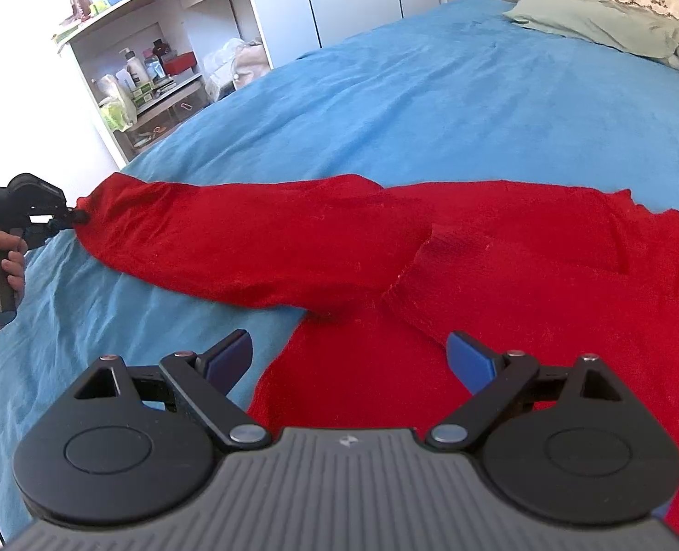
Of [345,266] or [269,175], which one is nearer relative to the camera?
[345,266]

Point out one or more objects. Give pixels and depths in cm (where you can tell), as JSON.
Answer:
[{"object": "red knit garment", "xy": [503, 265], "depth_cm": 17.8}, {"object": "blue bedspread", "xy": [411, 109]}, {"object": "pale green pillow", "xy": [619, 25]}]

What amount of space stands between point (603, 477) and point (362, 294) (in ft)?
0.524

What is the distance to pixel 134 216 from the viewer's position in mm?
311

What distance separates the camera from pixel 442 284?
7.19 inches

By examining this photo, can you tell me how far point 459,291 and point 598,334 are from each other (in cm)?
8.2

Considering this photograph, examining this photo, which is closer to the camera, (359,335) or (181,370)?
(181,370)

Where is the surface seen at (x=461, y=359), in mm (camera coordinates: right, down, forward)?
(44, 31, 117)

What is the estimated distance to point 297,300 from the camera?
0.652 feet

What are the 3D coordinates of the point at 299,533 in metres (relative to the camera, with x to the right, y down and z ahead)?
(-0.006, 0.036, 0.038)

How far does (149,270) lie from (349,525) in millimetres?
274

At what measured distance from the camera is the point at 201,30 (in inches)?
30.80

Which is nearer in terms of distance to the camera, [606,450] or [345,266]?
[606,450]

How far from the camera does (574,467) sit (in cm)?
4.3

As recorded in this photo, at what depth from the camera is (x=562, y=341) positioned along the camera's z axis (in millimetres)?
144

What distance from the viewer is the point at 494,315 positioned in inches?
6.50

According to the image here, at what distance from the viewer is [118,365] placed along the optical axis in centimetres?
7.8

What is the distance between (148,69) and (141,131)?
0.239 metres
